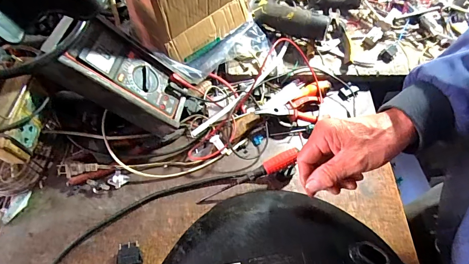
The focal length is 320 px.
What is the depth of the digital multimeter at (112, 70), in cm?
46.8
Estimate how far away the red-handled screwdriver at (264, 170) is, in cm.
47.5
